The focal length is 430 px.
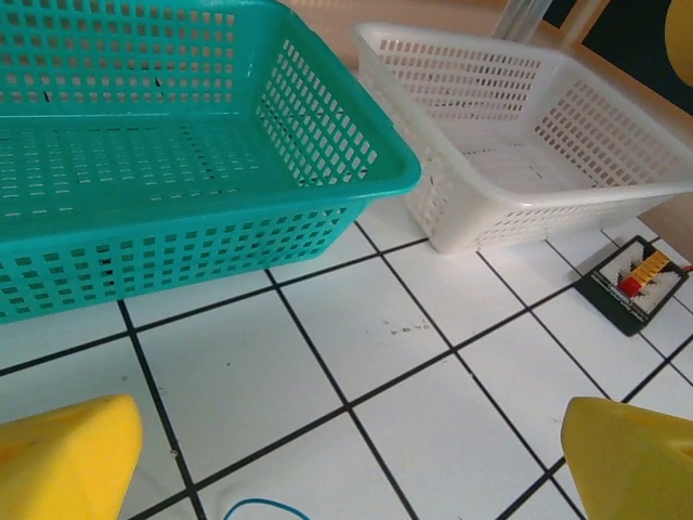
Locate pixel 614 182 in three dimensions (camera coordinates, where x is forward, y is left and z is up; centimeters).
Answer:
(52.5, -33.4, 9.9)

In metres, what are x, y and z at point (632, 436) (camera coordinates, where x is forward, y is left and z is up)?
(0.074, -0.051, -0.030)

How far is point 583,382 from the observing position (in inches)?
13.40

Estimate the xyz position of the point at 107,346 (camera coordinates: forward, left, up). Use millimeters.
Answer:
(250, 139, -49)

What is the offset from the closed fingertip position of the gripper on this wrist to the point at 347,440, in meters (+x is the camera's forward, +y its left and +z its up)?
(0.162, 0.000, -0.072)

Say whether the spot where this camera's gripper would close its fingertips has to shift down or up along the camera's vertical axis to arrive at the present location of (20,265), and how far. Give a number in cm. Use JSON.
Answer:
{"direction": "up", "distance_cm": 3.3}

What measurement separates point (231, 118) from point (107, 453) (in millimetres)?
387

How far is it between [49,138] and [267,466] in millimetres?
306

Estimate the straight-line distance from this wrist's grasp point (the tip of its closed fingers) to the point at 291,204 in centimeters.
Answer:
14.3

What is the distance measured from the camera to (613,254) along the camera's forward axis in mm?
447

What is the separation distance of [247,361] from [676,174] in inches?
19.66

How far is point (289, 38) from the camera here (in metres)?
0.370

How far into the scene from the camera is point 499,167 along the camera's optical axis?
0.522 metres

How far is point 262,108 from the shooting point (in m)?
0.406

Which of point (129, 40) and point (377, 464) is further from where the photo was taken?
point (129, 40)

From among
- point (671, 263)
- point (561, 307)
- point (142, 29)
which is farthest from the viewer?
point (671, 263)

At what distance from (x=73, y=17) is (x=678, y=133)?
680 mm

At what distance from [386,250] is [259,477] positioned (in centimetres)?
20.7

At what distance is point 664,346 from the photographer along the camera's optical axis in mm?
399

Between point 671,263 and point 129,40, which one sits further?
point 671,263

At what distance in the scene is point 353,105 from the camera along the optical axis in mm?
317

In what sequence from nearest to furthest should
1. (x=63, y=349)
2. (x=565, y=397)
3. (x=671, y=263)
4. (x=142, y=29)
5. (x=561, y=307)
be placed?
1. (x=63, y=349)
2. (x=565, y=397)
3. (x=142, y=29)
4. (x=561, y=307)
5. (x=671, y=263)

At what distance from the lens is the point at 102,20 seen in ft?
1.076

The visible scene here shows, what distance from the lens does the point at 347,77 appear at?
33.0 cm

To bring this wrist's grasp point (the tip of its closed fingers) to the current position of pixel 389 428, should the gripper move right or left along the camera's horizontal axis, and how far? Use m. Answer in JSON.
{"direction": "right", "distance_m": 0.027}

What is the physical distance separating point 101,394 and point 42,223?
0.109 meters
